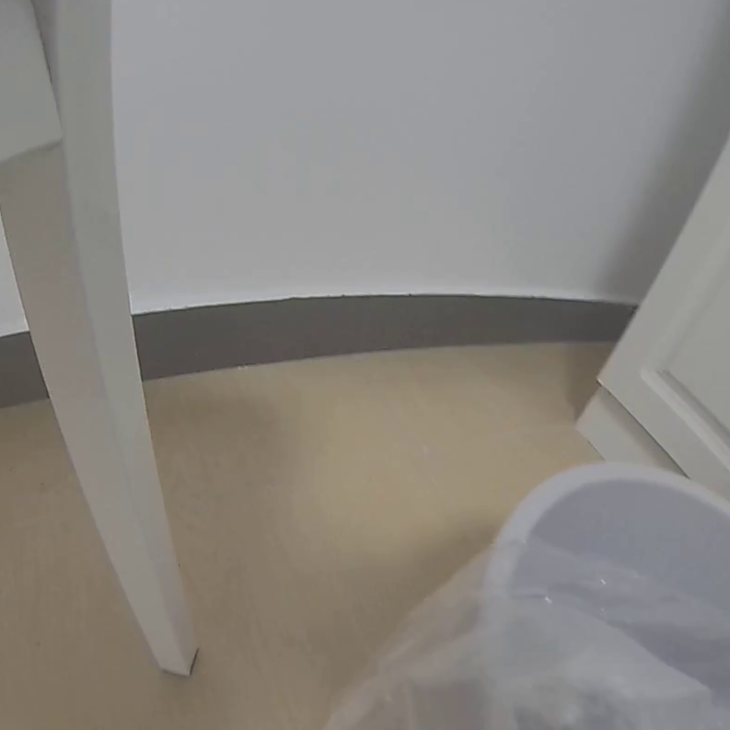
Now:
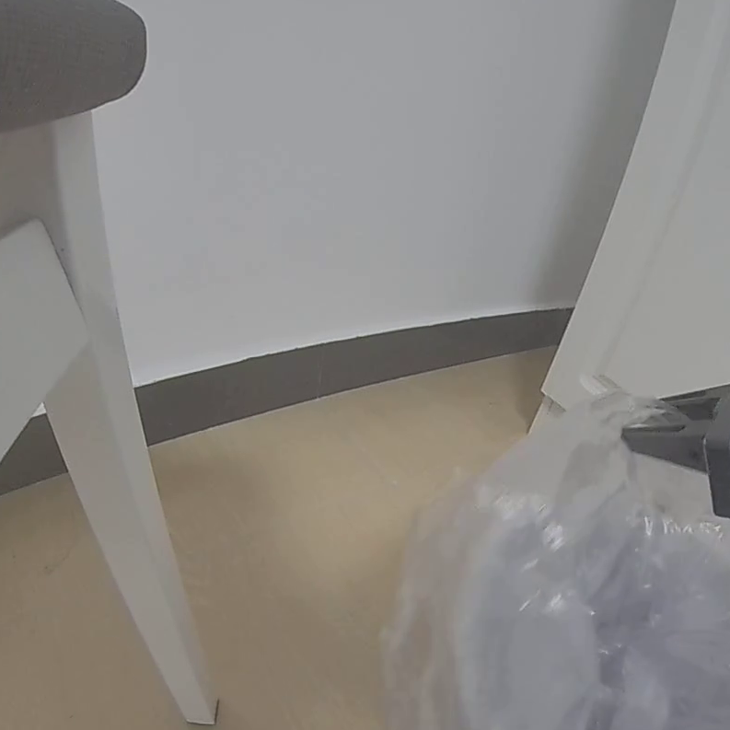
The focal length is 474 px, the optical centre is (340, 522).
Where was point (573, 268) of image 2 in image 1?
[642, 267]
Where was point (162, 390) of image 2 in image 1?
[191, 319]
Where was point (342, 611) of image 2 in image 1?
[348, 576]
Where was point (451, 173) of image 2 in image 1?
[527, 135]
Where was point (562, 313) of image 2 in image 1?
[626, 308]
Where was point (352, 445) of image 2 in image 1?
[385, 405]
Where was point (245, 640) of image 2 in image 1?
[237, 590]
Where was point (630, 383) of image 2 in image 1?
[695, 384]
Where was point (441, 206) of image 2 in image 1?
[513, 169]
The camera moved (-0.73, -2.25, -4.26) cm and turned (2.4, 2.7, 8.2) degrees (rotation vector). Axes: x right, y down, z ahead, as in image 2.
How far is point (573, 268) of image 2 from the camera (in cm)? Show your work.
Match in image 1: (642, 267)
Lens distortion: too large to triangulate
Estimated depth ≈ 79.8 cm
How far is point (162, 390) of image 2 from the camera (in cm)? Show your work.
Match in image 1: (191, 319)
Lens distortion: too large to triangulate
Estimated depth ≈ 55.9 cm
